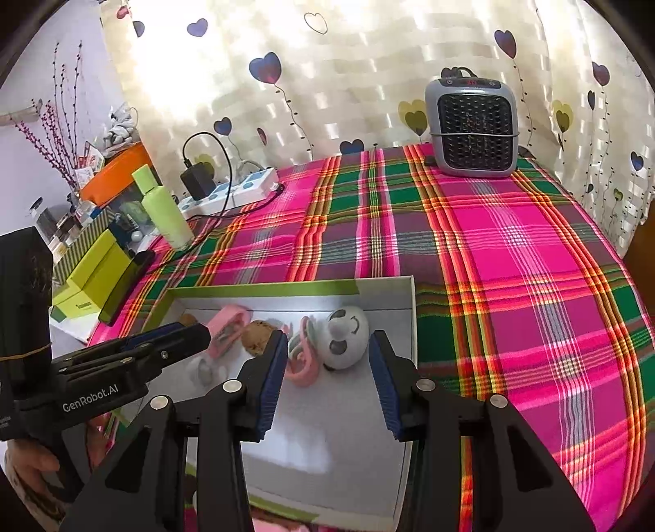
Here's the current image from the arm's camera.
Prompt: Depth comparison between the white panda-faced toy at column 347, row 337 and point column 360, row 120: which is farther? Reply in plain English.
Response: Point column 360, row 120 is the more distant one.

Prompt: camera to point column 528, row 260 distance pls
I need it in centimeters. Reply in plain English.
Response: Point column 528, row 260 sits about 16.7 cm away.

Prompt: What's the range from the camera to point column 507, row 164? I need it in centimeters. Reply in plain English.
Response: Estimated at 23.1 cm.

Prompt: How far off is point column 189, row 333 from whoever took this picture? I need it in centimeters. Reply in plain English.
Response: Roughly 14.0 cm from the viewpoint.

